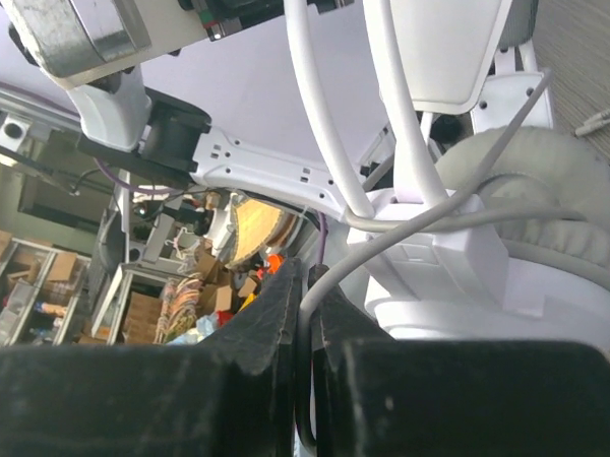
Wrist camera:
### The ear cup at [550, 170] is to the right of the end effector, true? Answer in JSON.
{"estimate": true}

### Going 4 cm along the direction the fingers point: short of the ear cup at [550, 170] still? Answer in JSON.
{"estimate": true}

